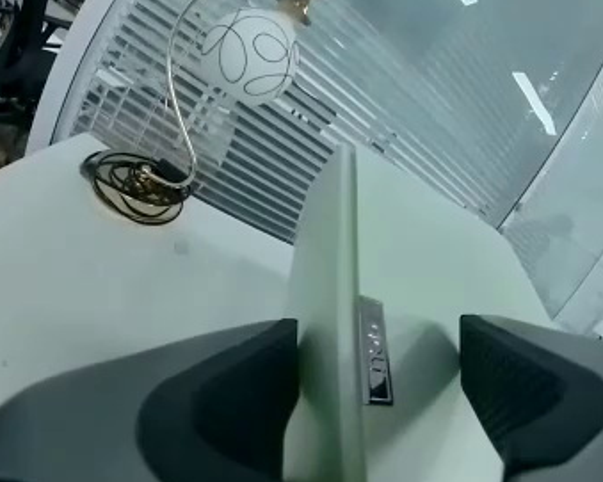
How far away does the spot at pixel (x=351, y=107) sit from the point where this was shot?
45.5 centimeters, roughly.

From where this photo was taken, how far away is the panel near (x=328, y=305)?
I'd say 8.9 centimeters.

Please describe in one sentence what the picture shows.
A tilted view from a gripper shows two dark jaws on either side of a pale panel with a small metallic plate on its edge, with a white surface, a coiled dark cable, a lamp with a patterned white globe, and window blinds behind glass in the background.

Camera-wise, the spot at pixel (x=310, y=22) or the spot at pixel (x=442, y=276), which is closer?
It looks like the spot at pixel (x=442, y=276) is nearer.

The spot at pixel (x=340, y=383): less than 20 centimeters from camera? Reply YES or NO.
YES

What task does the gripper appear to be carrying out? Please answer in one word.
Grasping

